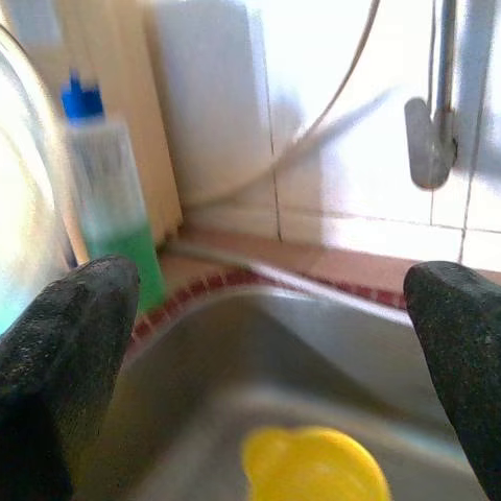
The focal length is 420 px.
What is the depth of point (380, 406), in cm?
39.3
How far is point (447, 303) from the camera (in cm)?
8.1
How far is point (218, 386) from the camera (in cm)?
44.5
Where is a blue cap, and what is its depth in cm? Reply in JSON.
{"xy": [81, 103], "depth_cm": 32.0}
